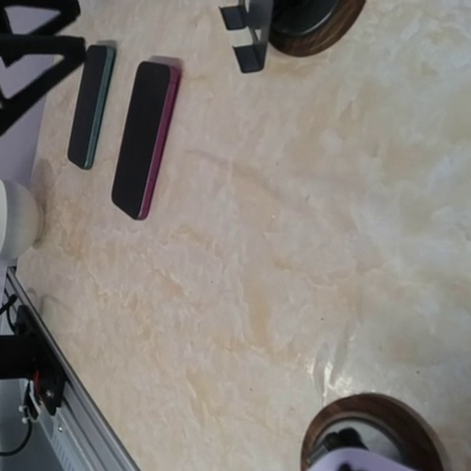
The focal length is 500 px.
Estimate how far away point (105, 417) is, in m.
0.524
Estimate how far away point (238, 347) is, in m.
0.355
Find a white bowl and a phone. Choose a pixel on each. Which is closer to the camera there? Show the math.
White bowl: pixel (15, 214), depth ≈ 66.3 cm
Phone: pixel (155, 88), depth ≈ 45.2 cm
Comparison: 45.2 < 66.3
Answer: phone
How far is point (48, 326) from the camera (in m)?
0.681
